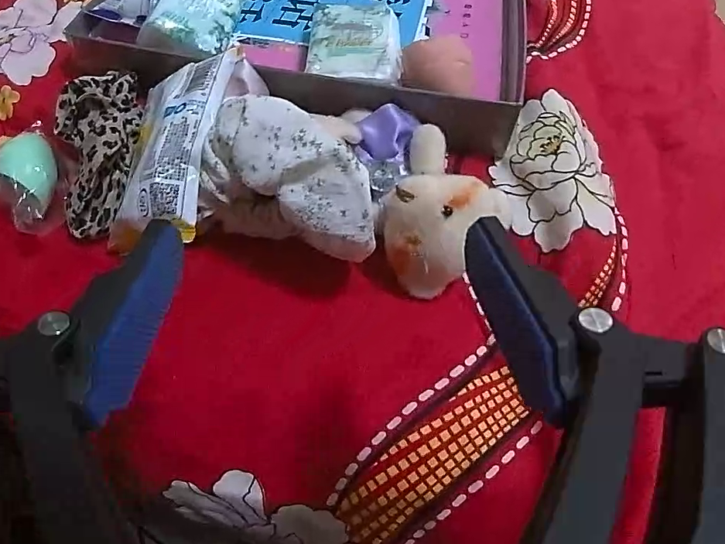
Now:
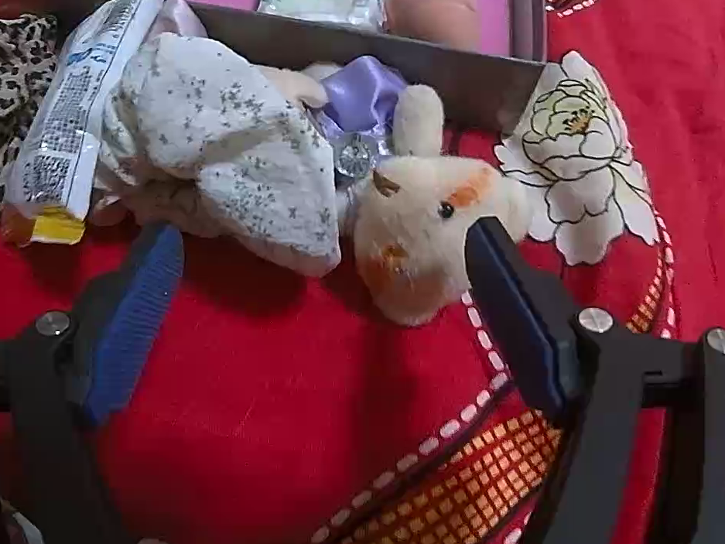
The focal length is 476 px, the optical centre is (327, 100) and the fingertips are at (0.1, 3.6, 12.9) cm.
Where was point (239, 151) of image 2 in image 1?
[306, 174]
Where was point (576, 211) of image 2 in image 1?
[548, 212]
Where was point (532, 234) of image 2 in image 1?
[515, 230]
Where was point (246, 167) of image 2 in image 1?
[311, 185]
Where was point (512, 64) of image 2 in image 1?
[498, 106]
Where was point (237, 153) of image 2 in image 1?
[304, 176]
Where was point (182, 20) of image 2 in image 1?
[250, 80]
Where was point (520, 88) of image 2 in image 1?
[506, 122]
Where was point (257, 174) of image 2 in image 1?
[318, 189]
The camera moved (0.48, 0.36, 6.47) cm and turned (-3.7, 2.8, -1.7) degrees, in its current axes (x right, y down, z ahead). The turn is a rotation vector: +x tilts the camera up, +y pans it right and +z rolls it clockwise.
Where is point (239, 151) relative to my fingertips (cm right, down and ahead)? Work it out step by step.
Same point in image 1: (306, 174)
Lens distortion: small
With the camera's turn undone = (306, 174) rotated by (3.7, -2.8, 1.7) degrees = (281, 142)
Parallax in x = 281 - 239 = 42 px
Pixels from centre = 281 - 327 = -46 px
Depth = (focal length · move right - pixels from centre · move ahead) / parallax = (476 · 0.48 - (-46) · 6.47) / 42 = (228.48 - (-297.62)) / 42 = 526.1 / 42 = 12.5 cm
Right of the camera = (x - centre x) · depth / focal length = (239 - 327) · 12.5 / 476 = -2.3 cm
Down from the camera = (y - centre y) · depth / focal length = (151 - 100) · 12.5 / 476 = 1.3 cm
From the fingertips = (right, down, depth) - fingertips = (-2.3, 1.3, 12.5) - (0.1, 3.6, 12.9) = (-2.4, -2.3, -0.4) cm
Would closing now pinch that exact spot? no
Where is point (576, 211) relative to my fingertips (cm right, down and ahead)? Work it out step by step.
Same point in image 1: (548, 212)
Lens distortion: noticeable, but triangulation still works here
With the camera's turn undone = (548, 212) rotated by (3.7, -2.8, 1.7) degrees = (515, 184)
Parallax in x = 515 - 576 = -61 px
Pixels from centre = 515 - 327 = 188 px
Depth = (focal length · move right - pixels from centre · move ahead) / parallax = (476 · 0.48 - 188 · 6.47) / (-61) = (228.48 - 1216.36) / (-61) = -987.88 / (-61) = 16.2 cm
Right of the camera ≈ 9.5 cm
Down from the camera ≈ 4.3 cm
From the fingertips = (right, down, depth) - fingertips = (9.5, 4.3, 16.2) - (0.1, 3.6, 12.9) = (9.4, 0.7, 3.3) cm
Would closing now pinch that exact spot? no
